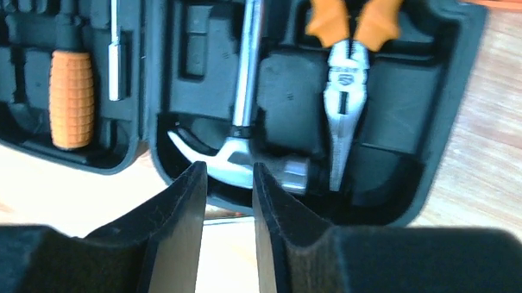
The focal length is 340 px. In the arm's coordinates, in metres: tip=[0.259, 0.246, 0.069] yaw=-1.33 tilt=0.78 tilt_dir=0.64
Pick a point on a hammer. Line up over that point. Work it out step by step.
Hammer: at (231, 167)
Spot straight below the gripper: (244, 160)
Offset right in the image: about -0.006 m
Offset up in the image: about -0.004 m
Image right, in the arm's axes = (cos(yaw), sin(yaw)) = (cos(-1.33), sin(-1.33)) = (0.238, -0.971)
Image up, in the arm's axes = (-sin(yaw), cos(yaw)) = (0.971, 0.238)
Move = offset right * image right + offset up * image up = -0.006 * (0.238, -0.971) + (-0.004) * (0.971, 0.238) = (-0.005, 0.005) m
Target = tip + move = (0.259, 0.246) + (-0.005, 0.005) = (0.254, 0.251) m
Distance to move = sqrt((-0.005)^2 + 0.005^2) = 0.007 m
Lined up before the move (within 0.02 m)? 0.007 < 0.02, so yes
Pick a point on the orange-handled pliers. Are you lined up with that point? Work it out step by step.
Orange-handled pliers: at (377, 21)
Spot straight below the gripper: (244, 160)
Offset right in the image: about 0.058 m
Offset up in the image: about 0.065 m
Image right, in the arm's axes = (cos(yaw), sin(yaw)) = (cos(-1.33), sin(-1.33)) = (0.238, -0.971)
Image up, in the arm's axes = (-sin(yaw), cos(yaw)) = (0.971, 0.238)
Move = offset right * image right + offset up * image up = 0.058 * (0.238, -0.971) + 0.065 * (0.971, 0.238) = (0.077, -0.041) m
Target = tip + move = (0.259, 0.246) + (0.077, -0.041) = (0.336, 0.205) m
Distance to move = sqrt(0.077^2 + (-0.041)^2) = 0.087 m
Lined up (within 0.02 m)? 0.087 >= 0.02, so no
